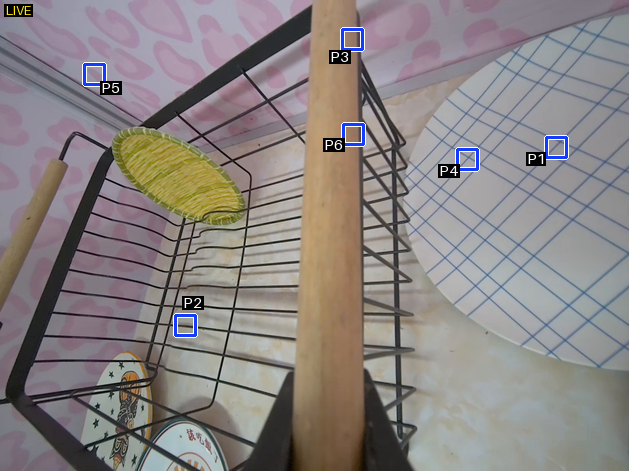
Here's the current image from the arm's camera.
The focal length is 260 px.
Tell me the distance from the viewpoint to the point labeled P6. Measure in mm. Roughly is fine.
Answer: Approx. 83 millimeters.
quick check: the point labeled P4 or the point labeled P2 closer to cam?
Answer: The point labeled P4.
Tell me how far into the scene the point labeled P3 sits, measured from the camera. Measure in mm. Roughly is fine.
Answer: Approx. 95 millimeters.
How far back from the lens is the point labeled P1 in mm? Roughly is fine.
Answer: Approx. 208 millimeters.
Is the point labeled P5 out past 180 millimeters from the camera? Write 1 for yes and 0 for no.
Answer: 1
